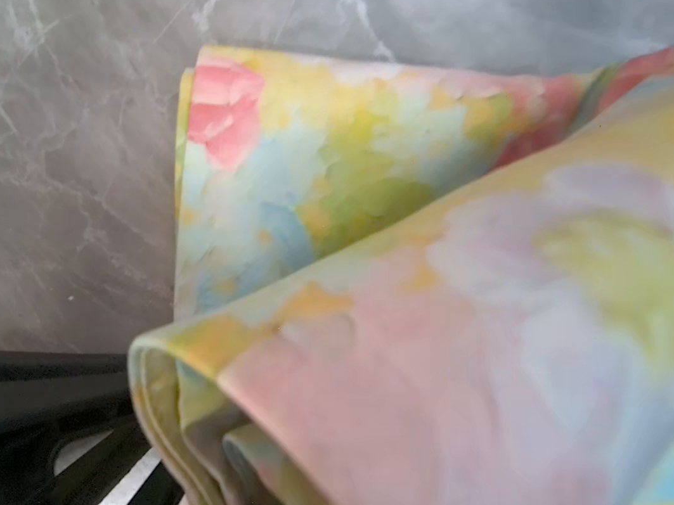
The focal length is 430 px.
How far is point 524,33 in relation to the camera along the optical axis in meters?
0.191

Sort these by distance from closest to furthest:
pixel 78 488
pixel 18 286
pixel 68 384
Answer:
pixel 68 384, pixel 78 488, pixel 18 286

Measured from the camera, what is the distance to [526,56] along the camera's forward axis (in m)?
0.190

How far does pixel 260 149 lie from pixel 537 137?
90 millimetres

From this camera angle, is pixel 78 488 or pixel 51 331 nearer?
pixel 78 488

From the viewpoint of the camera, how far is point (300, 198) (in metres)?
0.144

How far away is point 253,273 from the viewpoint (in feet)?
0.460

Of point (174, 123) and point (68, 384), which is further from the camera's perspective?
point (174, 123)

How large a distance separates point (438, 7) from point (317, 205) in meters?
0.094

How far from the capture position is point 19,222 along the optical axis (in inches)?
5.54

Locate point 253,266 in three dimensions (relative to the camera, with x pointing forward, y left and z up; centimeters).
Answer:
(14.0, 2.9, -0.4)

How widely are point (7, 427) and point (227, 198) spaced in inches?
3.60

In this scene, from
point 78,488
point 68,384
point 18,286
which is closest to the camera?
point 68,384

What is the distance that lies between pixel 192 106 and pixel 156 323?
0.239 feet

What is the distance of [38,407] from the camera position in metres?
0.071

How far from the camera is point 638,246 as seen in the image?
11.5cm

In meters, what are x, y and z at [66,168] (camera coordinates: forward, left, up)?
(0.147, 0.103, 0.031)

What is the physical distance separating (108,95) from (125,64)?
0.013m

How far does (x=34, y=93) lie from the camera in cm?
14.8

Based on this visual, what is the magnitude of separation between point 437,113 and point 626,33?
93mm

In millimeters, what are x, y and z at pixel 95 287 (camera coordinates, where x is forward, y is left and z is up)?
(144, 90, -12)

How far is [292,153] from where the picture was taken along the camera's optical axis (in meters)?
0.144
